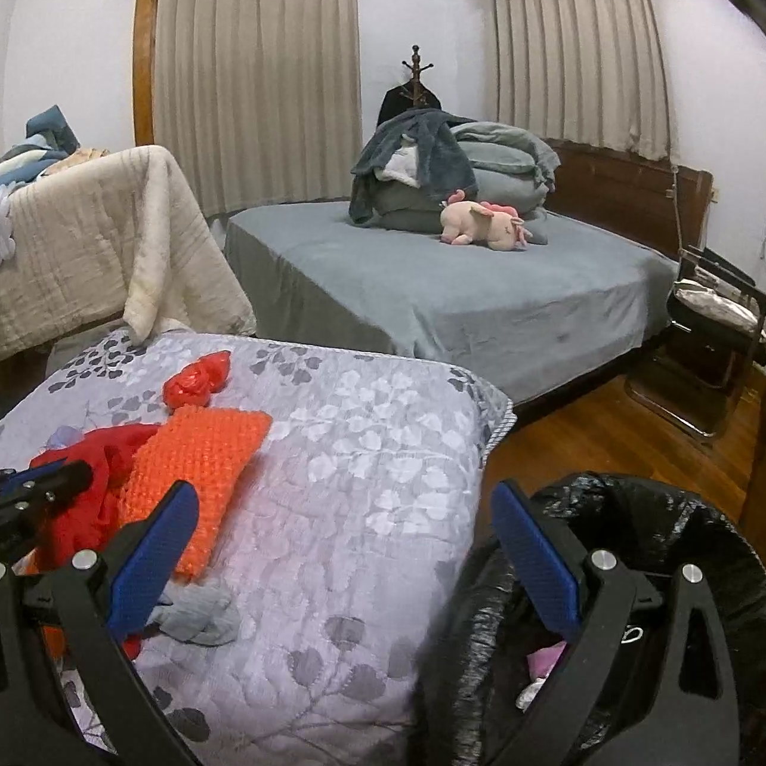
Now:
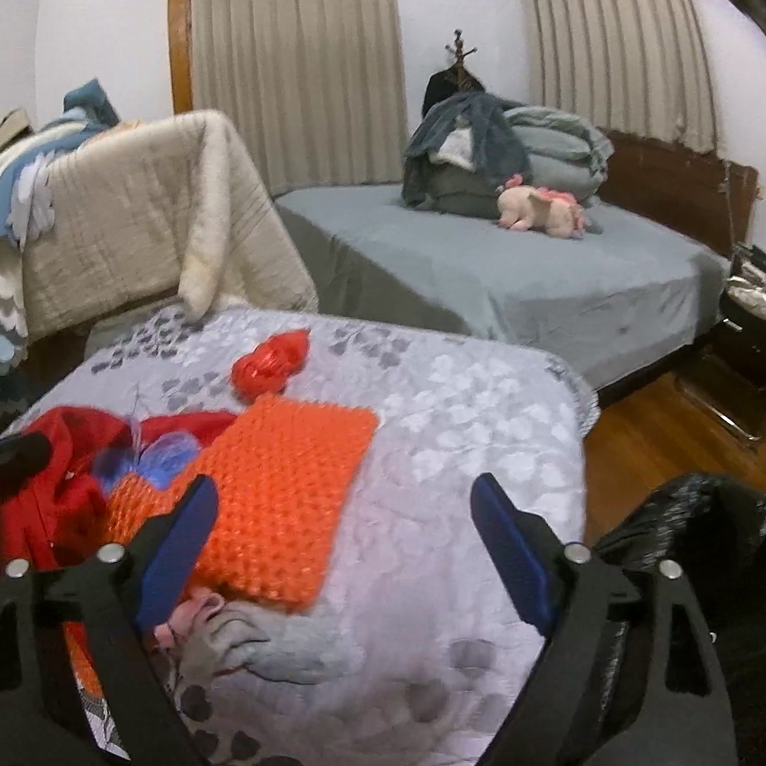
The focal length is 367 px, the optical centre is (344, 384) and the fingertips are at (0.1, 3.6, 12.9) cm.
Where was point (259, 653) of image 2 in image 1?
[164, 613]
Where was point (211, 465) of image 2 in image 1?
[135, 469]
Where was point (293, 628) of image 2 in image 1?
[189, 594]
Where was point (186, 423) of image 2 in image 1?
[121, 434]
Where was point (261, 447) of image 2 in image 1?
[171, 451]
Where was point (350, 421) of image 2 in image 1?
[243, 426]
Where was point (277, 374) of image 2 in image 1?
[199, 392]
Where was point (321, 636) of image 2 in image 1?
[212, 602]
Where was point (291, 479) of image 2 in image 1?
[189, 476]
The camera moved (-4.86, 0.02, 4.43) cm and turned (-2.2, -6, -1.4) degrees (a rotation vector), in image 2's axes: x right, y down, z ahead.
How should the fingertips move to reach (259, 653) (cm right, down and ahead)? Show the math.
Same point in image 1: (164, 613)
Lens distortion: large, but it mostly cancels out here
Without the rotation = (164, 613) rotated by (2.2, 6, 1.4) degrees = (208, 581)
Shift in y = 581 − 653 = -72 px
Pixels from centre = 581 − 384 = 197 px
Depth = (focal length × move down − pixels from centre × move ahead) ÷ shift = (367 × 0.02 − 197 × 4.43) ÷ (-72) = (7.34 − 872.71) ÷ (-72) = -865.37 ÷ (-72) = 12.0 cm
Right of the camera ≈ -3.6 cm
Down from the camera ≈ 11.3 cm
Offset = (right, down, depth) − fingertips = (-3.6, 11.3, 12.0) − (0.1, 3.6, 12.9) = (-3.7, 7.7, -0.9) cm
Would the fingertips close on that exact spot? no
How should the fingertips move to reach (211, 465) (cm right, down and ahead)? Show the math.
Same point in image 1: (135, 469)
Lens distortion: too large to triangulate
Depth by eye ≈ 18.5 cm
Right of the camera ≈ -7.2 cm
Down from the camera ≈ 4.4 cm
Offset = (right, down, depth) − fingertips = (-7.2, 4.4, 18.5) − (0.1, 3.6, 12.9) = (-7.3, 0.8, 5.6) cm
Would the fingertips close on that exact spot? no
